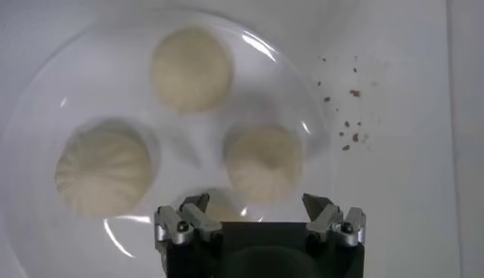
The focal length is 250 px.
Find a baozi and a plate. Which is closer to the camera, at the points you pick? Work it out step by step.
Baozi: pixel (263, 161), depth ≈ 28.0 cm
Plate: pixel (45, 83), depth ≈ 22.3 cm
Comparison: 22.3 < 28.0
Closer: plate
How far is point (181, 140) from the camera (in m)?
0.27
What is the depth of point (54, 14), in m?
0.25
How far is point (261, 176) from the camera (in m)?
0.28
